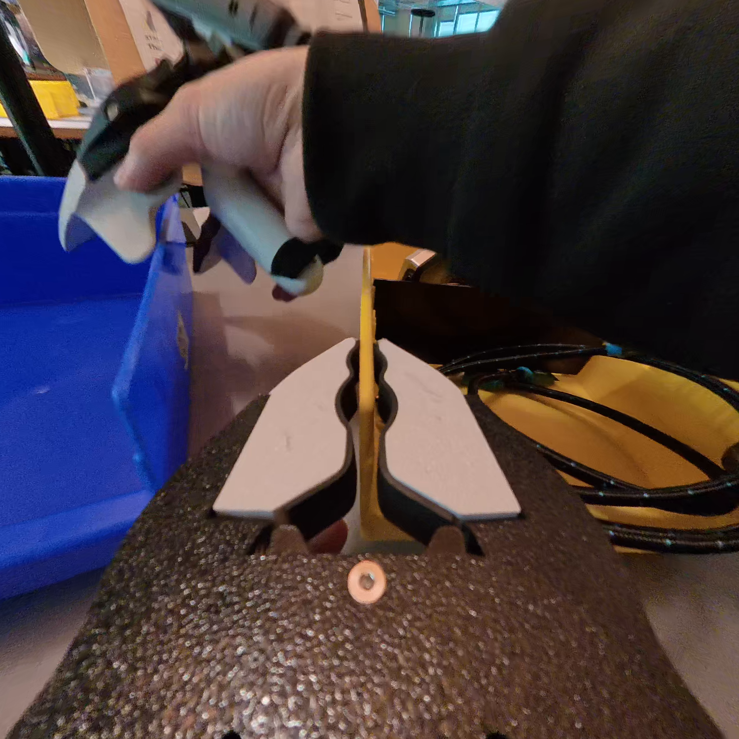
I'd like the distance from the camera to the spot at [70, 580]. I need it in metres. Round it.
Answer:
0.14 m
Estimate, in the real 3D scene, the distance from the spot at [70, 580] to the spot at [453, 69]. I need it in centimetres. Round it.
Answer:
26 cm
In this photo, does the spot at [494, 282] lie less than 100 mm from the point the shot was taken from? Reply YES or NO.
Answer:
NO
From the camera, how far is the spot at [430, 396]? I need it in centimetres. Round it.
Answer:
9 cm
